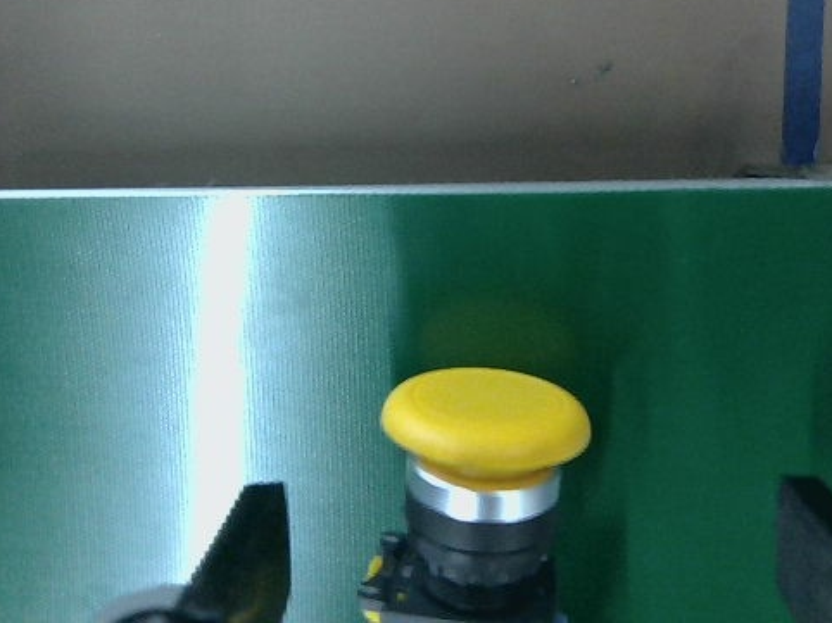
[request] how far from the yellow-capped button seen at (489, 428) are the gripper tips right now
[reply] 0.8 in.
